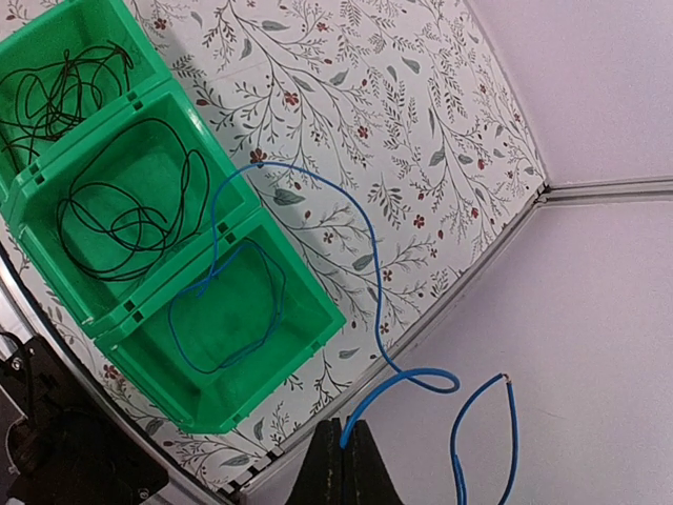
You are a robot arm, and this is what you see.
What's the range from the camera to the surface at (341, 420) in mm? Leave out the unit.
387
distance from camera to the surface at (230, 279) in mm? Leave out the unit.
328
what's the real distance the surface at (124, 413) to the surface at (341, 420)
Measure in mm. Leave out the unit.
240
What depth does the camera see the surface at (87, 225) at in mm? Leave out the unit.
260
